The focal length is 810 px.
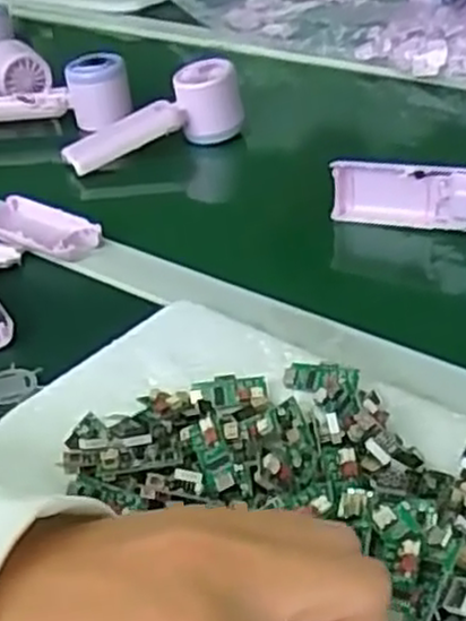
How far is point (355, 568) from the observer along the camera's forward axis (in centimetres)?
21.2

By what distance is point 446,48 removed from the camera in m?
0.819

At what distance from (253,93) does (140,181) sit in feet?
1.325

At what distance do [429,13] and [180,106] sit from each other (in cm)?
31.0

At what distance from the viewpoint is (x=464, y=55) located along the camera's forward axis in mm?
810

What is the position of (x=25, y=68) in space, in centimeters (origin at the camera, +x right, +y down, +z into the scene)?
(-20.9, -23.7, 85.6)

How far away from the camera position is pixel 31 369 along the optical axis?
0.480 metres

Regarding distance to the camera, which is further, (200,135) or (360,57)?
(360,57)

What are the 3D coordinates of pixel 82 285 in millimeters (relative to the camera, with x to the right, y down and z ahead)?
(-106, -15, 574)

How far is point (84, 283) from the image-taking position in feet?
1.882

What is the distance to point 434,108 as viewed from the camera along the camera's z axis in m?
0.855

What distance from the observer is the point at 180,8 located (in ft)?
3.521

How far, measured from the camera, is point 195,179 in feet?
2.540

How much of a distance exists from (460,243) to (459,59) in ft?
0.968

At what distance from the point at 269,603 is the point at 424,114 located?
2.453 ft

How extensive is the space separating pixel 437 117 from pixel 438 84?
5.2 cm

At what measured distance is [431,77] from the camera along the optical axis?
0.824 metres

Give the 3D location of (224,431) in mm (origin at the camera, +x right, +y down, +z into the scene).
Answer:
(-4, 56, 368)
